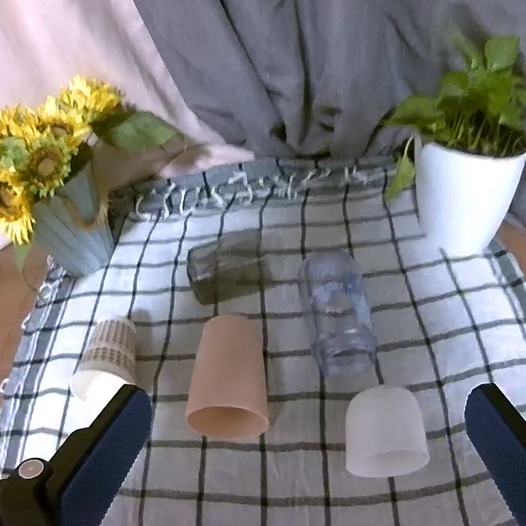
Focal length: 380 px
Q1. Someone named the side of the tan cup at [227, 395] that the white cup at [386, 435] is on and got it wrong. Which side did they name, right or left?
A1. left

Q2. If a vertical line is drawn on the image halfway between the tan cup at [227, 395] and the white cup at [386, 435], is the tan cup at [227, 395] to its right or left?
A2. left

